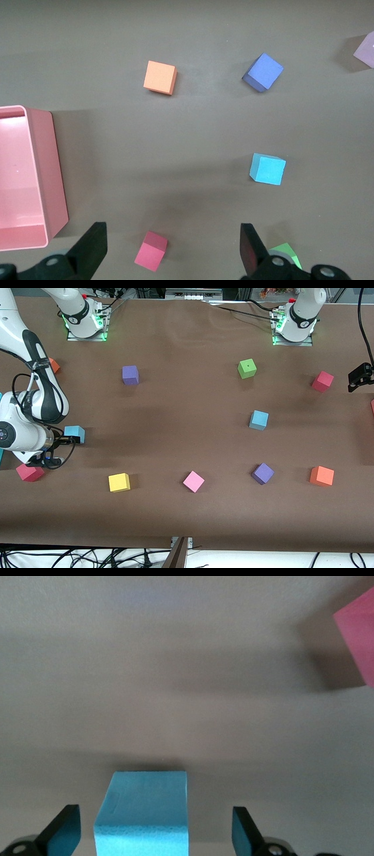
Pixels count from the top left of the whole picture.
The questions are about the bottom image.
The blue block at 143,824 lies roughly 1.3 cm from the fingertips.
